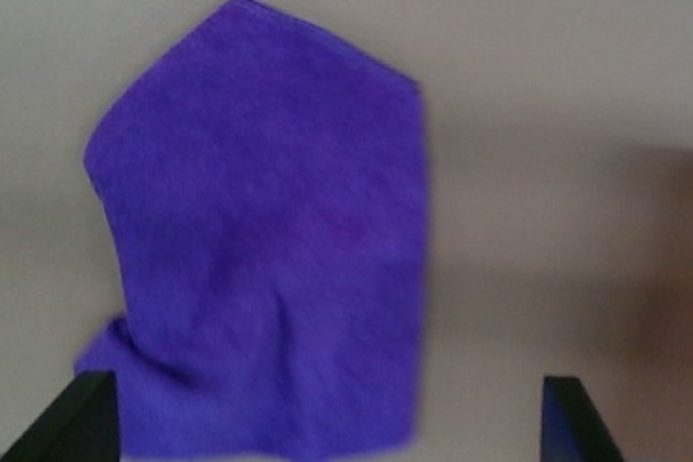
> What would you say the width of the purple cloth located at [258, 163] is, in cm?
14.6
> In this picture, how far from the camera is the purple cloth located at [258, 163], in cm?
33.1
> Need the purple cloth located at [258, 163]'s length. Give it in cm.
21.5
